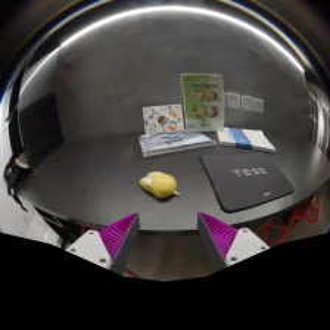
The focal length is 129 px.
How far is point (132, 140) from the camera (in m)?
0.627
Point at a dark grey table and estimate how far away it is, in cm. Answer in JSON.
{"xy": [88, 174], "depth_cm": 38.6}
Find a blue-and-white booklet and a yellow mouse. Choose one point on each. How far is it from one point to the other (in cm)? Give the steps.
Blue-and-white booklet: pixel (246, 139), depth ≈ 52.0 cm
Yellow mouse: pixel (158, 184), depth ≈ 28.0 cm
Gap in the image plane ≈ 43.9 cm
Depth gap = 52.0 − 28.0 = 24.0 cm
Total distance = √(gap in the image plane² + depth gap²) = √(43.9² + 24.0²) = 50.0 cm
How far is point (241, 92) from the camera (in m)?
0.580
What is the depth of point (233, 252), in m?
0.063
